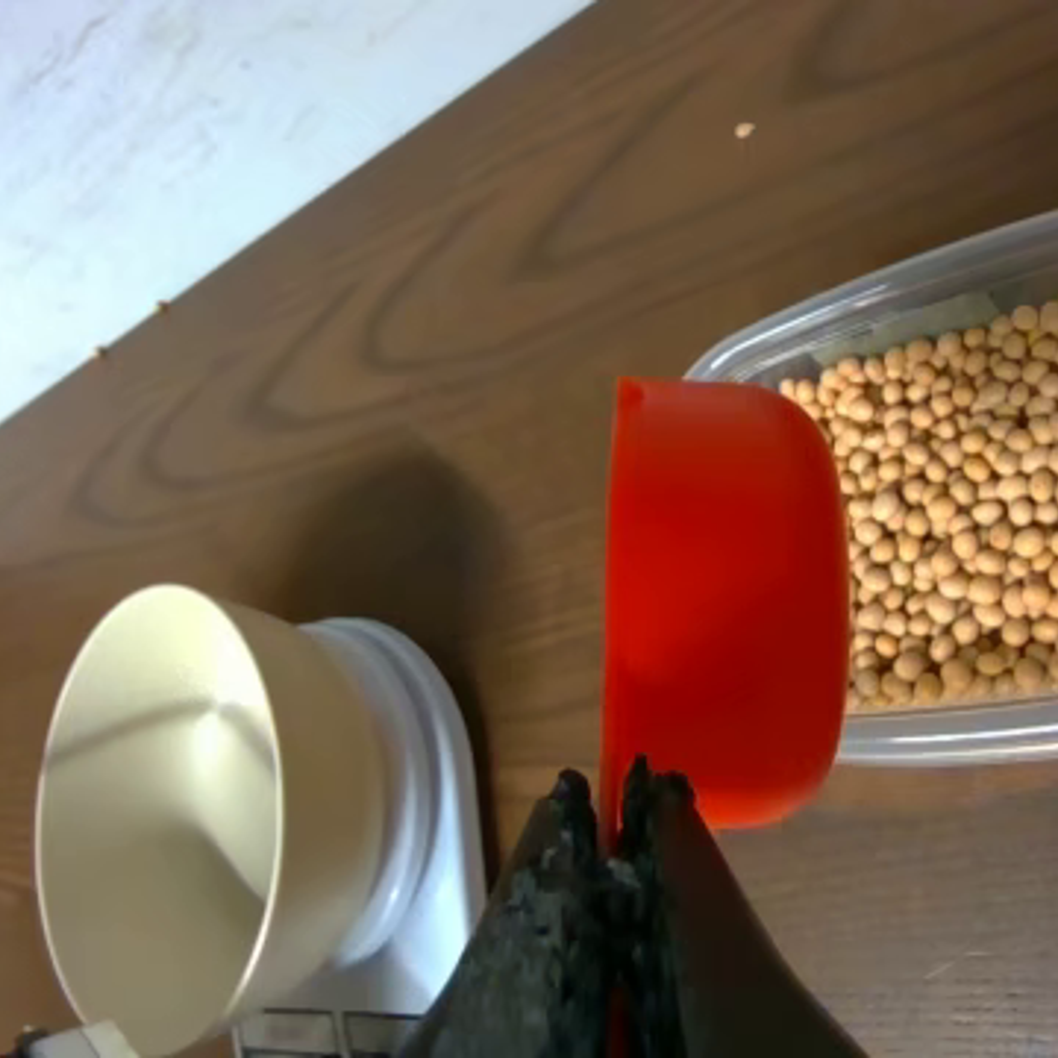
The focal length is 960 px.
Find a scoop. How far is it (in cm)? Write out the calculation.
Location: (727, 533)
Opposite edges: (605, 601), (846, 608)
Span in the image = √((846 - 605)² + (608 - 601)²) = 241 px
Real span ≈ 2.9 cm
Depth = focal length · real span / span in the image = 960 · 2.9 / 241 = 11.6 cm
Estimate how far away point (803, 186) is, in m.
0.339
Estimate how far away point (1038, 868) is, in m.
0.262
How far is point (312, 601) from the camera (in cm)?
46.8
